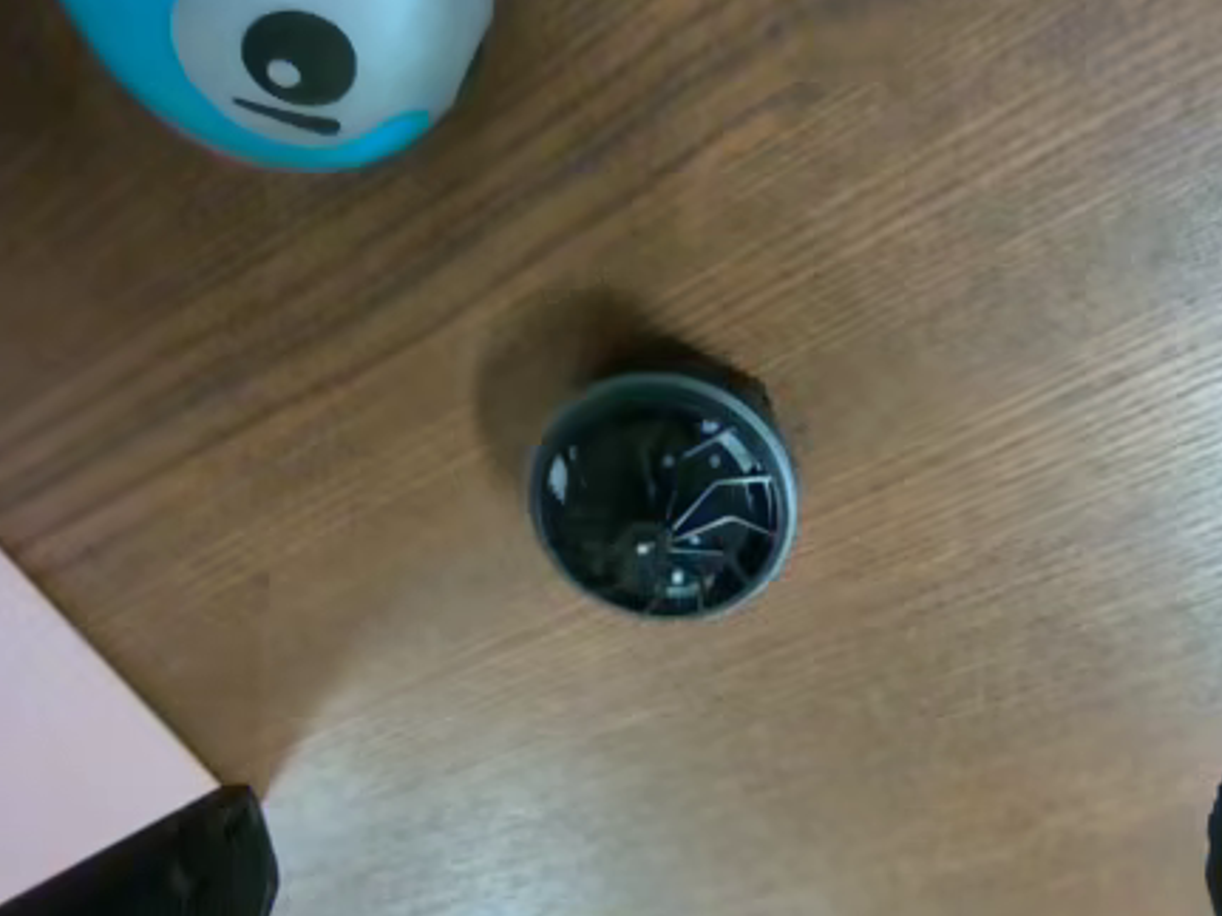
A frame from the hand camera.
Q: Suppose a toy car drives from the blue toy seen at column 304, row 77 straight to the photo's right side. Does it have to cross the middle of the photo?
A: yes
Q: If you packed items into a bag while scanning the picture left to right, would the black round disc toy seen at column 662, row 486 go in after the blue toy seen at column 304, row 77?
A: yes
